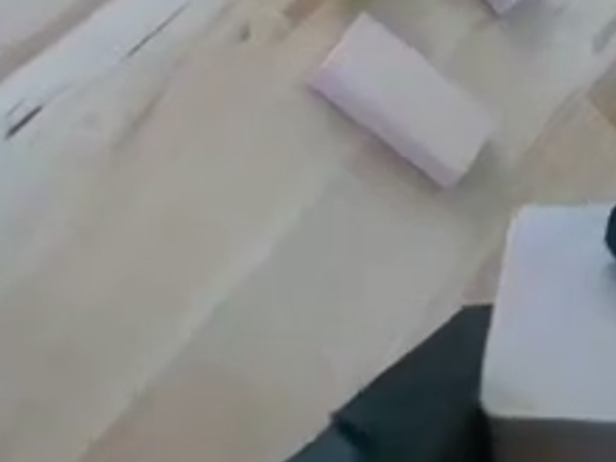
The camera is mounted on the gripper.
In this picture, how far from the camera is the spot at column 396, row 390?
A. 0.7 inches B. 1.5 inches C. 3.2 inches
C. 3.2 inches

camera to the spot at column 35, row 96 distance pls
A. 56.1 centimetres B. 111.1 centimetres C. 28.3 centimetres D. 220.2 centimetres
C. 28.3 centimetres

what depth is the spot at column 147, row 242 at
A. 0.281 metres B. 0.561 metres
A. 0.281 metres

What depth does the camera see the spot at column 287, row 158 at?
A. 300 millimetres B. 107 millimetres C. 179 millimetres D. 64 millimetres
A. 300 millimetres

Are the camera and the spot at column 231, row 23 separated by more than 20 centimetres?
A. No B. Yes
B. Yes

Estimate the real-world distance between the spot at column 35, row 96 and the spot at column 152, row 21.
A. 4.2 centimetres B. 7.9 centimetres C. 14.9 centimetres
A. 4.2 centimetres

